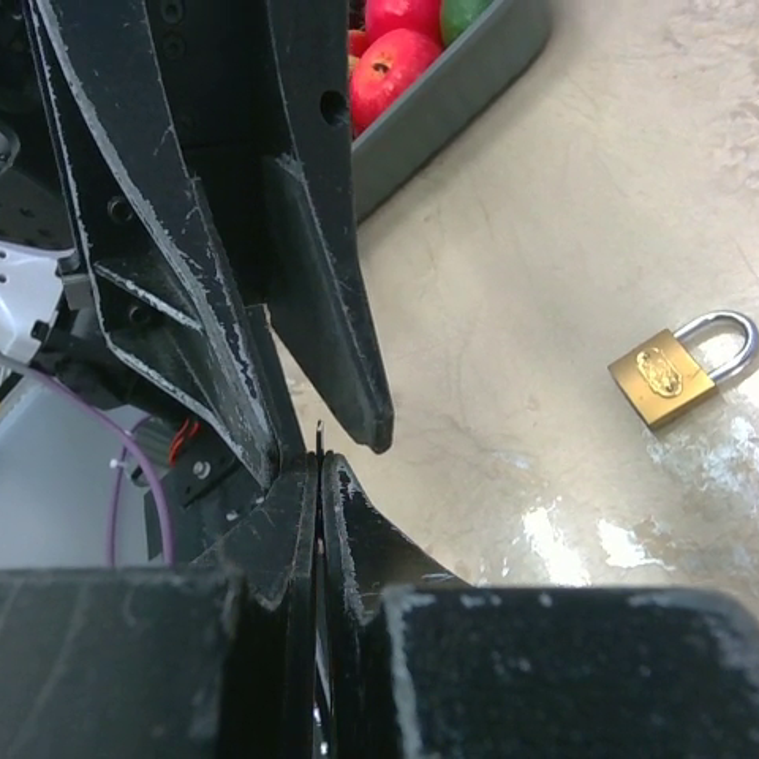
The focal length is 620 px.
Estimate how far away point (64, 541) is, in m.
0.61
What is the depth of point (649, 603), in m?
0.03
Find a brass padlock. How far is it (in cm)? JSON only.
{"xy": [660, 378], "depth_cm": 27.2}
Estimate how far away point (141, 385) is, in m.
0.47
